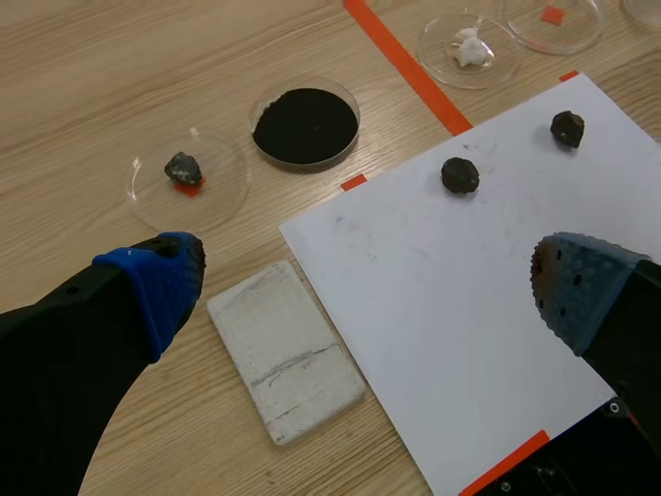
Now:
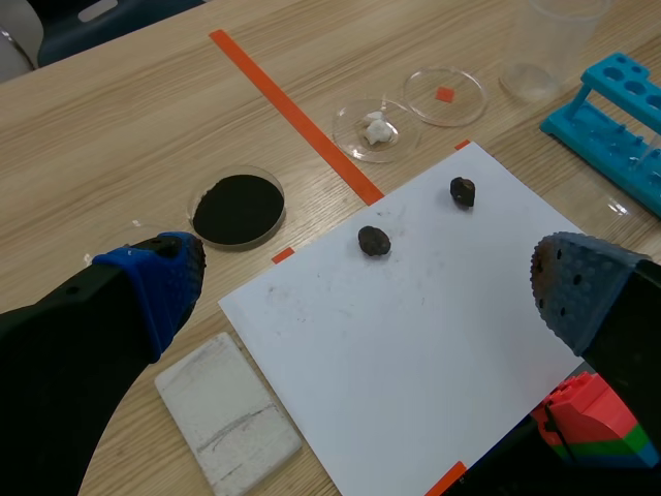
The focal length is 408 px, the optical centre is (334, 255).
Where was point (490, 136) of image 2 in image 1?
[603, 69]
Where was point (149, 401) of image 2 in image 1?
[199, 325]
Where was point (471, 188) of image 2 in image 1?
[580, 125]
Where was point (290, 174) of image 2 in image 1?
[367, 92]
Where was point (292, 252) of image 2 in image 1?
[364, 180]
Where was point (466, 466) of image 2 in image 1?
[549, 436]
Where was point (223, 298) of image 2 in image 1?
[284, 223]
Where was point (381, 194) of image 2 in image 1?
[469, 125]
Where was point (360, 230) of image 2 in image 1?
[447, 162]
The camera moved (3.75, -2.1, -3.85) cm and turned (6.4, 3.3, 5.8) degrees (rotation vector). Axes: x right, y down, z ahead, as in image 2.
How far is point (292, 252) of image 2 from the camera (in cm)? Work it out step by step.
Same point in image 1: (364, 180)
Lens distortion: small
With the camera's turn undone = (364, 180) rotated by (-6.4, -3.3, -5.8) degrees = (335, 225)
Disparity in x = 335 - 292 = 43 px
Pixels from centre = 335 - 334 = 1 px
Depth = (focal length × move right - pixels from centre × move ahead) / disparity = (408 × 3.75 - 1 × (-3.85)) / 43 = (1530 - (-3.85)) / 43 = 1533.85 / 43 = 35.7 cm
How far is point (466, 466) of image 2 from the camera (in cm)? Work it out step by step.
Same point in image 1: (549, 436)
Lens distortion: small
With the camera's turn undone = (549, 436) rotated by (-6.4, -3.3, -5.8) degrees = (550, 464)
Disparity in x = 550 - 466 = 84 px
Pixels from centre = 550 - 334 = 216 px
Depth = (focal length × move right - pixels from centre × move ahead) / disparity = (408 × 3.75 - 216 × (-3.85)) / 84 = (1530 - (-831.6)) / 84 = 2361.6 / 84 = 28.1 cm
